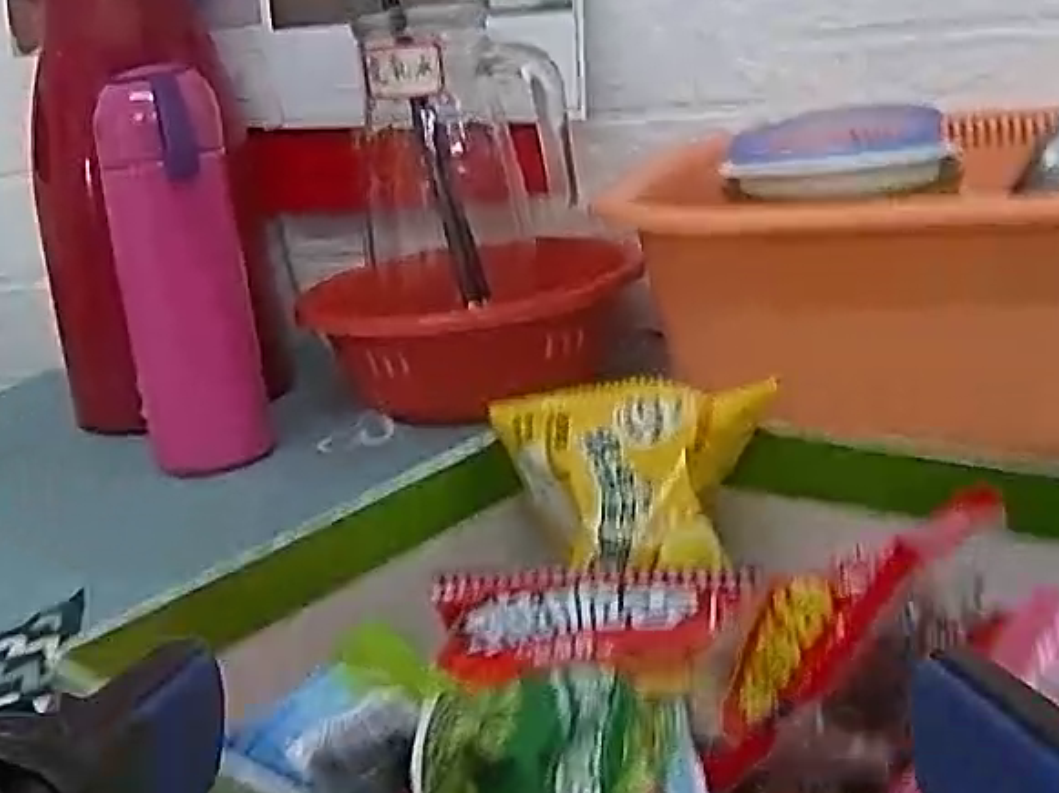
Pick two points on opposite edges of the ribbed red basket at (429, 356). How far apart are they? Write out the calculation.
Real size ≈ 13.5 cm
Edges: (337, 354), (611, 316)
Size in the image = sqrt((611 - 337)^2 + (354 - 316)^2) = 277 px
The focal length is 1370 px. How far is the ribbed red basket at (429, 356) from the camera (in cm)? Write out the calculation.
Depth = focal length * real size / size in the image = 1370 * 13.5 / 277 = 66.8 cm
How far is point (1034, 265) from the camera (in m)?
0.459
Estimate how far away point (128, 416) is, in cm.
71.4
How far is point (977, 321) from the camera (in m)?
0.476
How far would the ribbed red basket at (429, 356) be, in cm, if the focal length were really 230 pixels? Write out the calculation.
Depth = focal length * real size / size in the image = 230 * 13.5 / 277 = 11.2 cm
